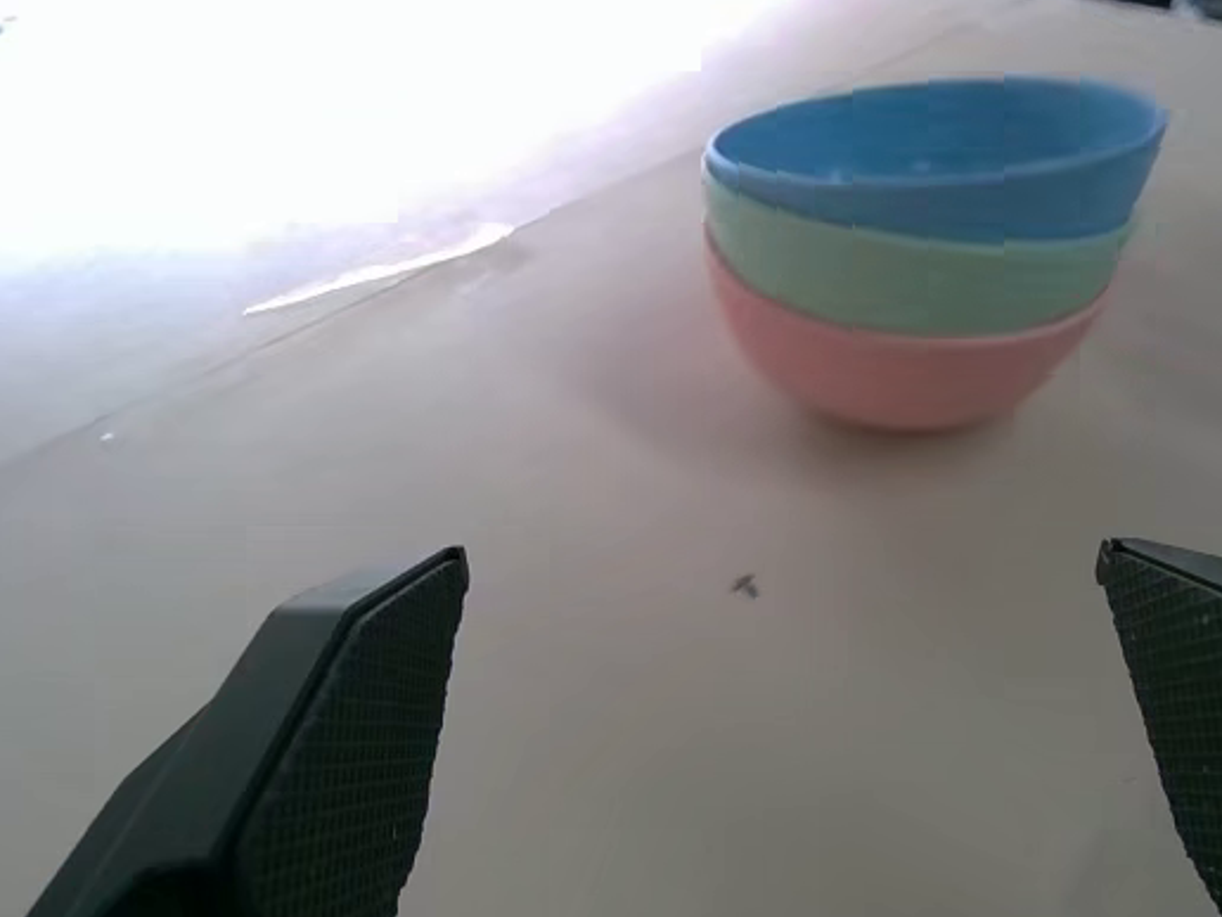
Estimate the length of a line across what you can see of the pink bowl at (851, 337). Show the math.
Real span ≈ 9.8 cm
Opposite edges: (725, 316), (1049, 372)
Span in the image = √((1049 − 725)² + (372 − 316)²) = 329 px
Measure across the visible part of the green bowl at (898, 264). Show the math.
Real span ≈ 11.1 cm
Opposite edges: (713, 243), (1101, 288)
Span in the image = √((1101 − 713)² + (288 − 243)²) = 391 px
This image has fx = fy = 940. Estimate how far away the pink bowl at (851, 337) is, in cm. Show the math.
Distance = focal length × real span ÷ span in the image = 940 × 9.8 ÷ 329 = 28.0 cm
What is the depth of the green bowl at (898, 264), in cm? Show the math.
Distance = focal length × real span ÷ span in the image = 940 × 11.1 ÷ 391 = 26.7 cm
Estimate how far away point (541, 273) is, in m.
0.39
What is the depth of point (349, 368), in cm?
33.3
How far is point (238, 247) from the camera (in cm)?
40.8
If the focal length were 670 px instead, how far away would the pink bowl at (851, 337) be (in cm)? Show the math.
Distance = focal length × real span ÷ span in the image = 670 × 9.8 ÷ 329 = 20.0 cm
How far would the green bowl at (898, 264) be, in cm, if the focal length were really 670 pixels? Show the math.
Distance = focal length × real span ÷ span in the image = 670 × 11.1 ÷ 391 = 19.0 cm
